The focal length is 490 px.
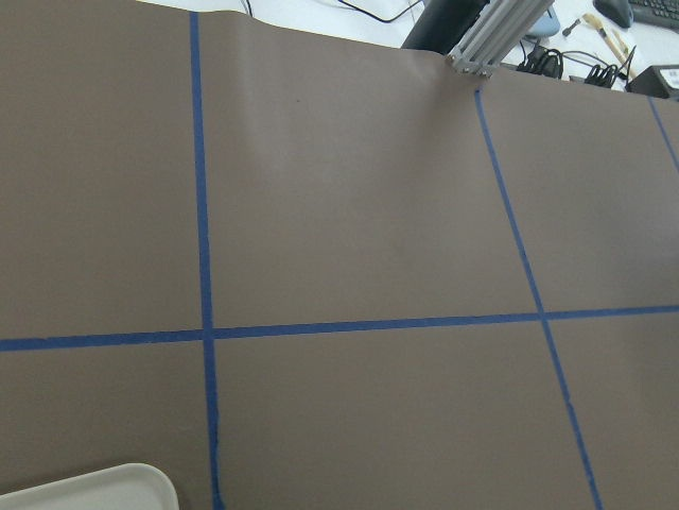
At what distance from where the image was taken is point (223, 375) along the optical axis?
45.6 cm

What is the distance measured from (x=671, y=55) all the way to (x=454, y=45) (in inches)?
25.34

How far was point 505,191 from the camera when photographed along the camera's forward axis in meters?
0.646

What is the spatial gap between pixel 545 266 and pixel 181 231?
43.4cm

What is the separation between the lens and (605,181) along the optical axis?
27.94 inches

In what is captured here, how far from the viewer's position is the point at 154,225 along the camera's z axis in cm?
49.5

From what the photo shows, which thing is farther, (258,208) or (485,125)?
(485,125)

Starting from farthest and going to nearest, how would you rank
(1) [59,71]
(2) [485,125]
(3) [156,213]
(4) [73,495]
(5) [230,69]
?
(2) [485,125], (5) [230,69], (1) [59,71], (3) [156,213], (4) [73,495]

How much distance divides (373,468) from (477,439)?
0.115 meters

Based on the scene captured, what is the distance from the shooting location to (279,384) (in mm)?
467

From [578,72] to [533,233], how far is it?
1.712 feet

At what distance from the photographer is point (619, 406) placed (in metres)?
0.561

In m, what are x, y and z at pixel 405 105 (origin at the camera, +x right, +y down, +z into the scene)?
(0.088, -0.202, 0.657)

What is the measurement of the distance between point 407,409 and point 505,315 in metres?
0.169

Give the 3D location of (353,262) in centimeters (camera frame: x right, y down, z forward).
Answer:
(1.5, 0.6, 54.1)

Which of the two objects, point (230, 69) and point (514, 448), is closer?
point (514, 448)

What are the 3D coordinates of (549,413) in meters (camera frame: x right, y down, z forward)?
(0.226, 0.168, 0.532)

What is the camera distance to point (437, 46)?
30.04 inches

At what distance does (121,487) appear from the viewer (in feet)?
1.299

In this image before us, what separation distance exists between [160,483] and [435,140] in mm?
498

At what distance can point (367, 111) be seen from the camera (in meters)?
0.635

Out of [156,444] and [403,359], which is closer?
[156,444]

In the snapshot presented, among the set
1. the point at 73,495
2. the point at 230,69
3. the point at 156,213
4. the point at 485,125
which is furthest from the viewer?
the point at 485,125
